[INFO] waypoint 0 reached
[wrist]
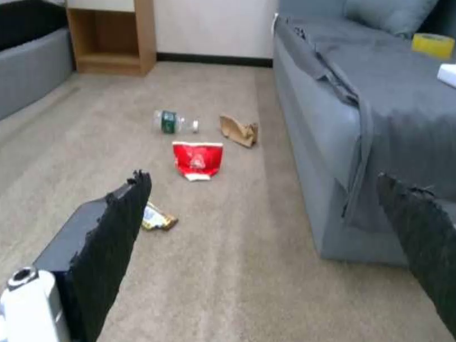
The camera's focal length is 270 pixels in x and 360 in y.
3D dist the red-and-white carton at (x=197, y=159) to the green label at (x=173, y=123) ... 27.0 centimetres
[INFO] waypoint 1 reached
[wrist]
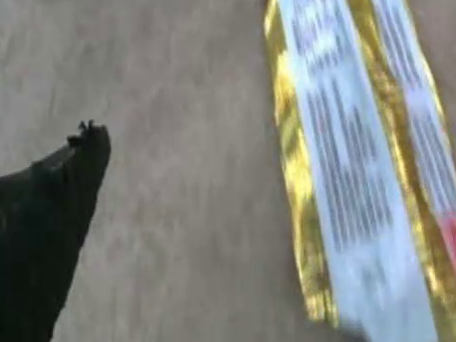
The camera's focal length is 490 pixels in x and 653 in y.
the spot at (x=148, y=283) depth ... 22.0 centimetres
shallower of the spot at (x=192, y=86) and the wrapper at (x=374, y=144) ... the wrapper at (x=374, y=144)
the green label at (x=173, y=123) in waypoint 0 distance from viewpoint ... 112.3 centimetres
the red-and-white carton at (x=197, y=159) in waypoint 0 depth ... 91.3 centimetres
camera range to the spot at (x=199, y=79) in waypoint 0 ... 170.8 centimetres
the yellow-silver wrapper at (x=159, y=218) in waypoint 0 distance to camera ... 74.4 centimetres
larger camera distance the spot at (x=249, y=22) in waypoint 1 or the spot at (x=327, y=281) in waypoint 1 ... the spot at (x=249, y=22) in waypoint 1
